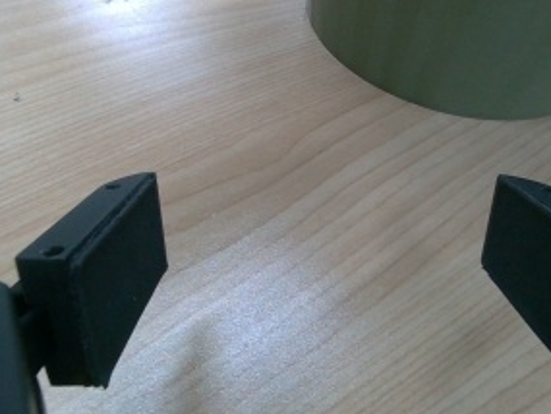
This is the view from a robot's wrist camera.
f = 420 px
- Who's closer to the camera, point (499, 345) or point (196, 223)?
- point (499, 345)
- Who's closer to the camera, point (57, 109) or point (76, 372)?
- point (76, 372)
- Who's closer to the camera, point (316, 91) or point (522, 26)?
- point (522, 26)
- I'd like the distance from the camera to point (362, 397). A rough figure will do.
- 12 cm
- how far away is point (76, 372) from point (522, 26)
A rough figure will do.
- 17 cm
